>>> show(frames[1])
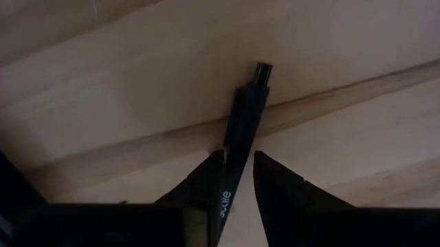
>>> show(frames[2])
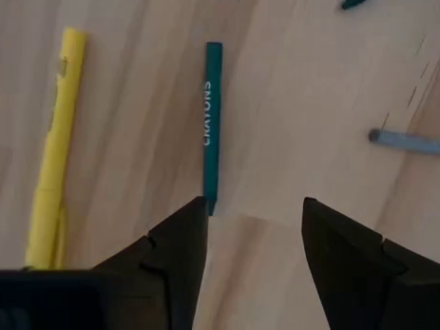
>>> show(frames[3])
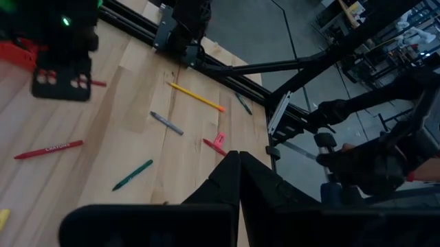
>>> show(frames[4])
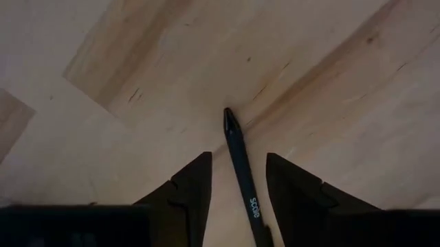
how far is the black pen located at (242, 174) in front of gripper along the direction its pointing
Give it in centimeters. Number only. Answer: 2.6
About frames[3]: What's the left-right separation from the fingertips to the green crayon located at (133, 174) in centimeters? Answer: 17.2 to the left
